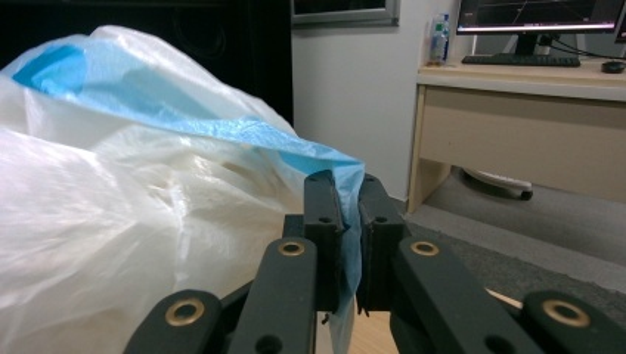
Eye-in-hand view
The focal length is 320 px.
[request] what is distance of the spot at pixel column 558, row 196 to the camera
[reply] Somewhere near 170cm.
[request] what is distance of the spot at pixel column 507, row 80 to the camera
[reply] Somewhere near 116cm.
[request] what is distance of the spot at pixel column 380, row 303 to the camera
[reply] Somewhere near 8cm.
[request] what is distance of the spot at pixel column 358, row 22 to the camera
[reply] Somewhere near 142cm.
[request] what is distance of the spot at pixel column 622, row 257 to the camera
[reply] Somewhere near 128cm.
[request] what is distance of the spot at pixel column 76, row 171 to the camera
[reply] Somewhere near 13cm.
